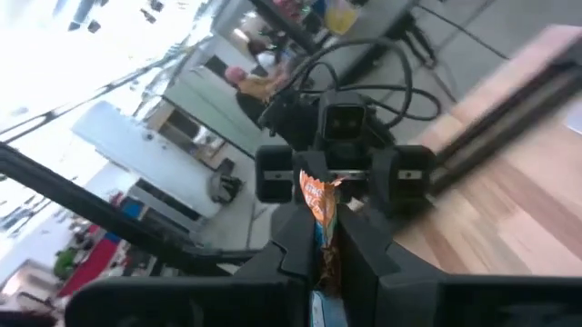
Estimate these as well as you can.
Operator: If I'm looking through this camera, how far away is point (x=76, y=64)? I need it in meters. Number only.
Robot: 3.54
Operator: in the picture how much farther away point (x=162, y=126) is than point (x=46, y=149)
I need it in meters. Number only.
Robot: 0.69
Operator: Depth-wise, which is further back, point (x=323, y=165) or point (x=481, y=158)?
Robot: point (x=481, y=158)
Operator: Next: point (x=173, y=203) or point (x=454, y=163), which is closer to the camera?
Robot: point (x=454, y=163)
